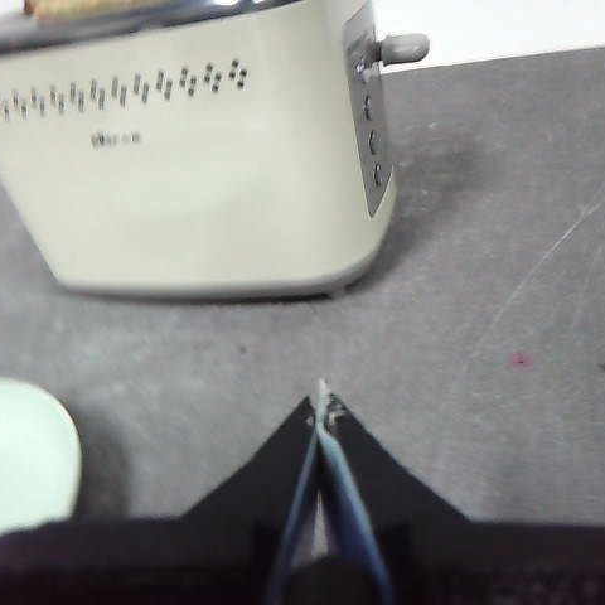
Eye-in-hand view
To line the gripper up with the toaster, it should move 7 centimetres left and 4 centimetres up.
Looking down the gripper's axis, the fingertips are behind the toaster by 20 centimetres.
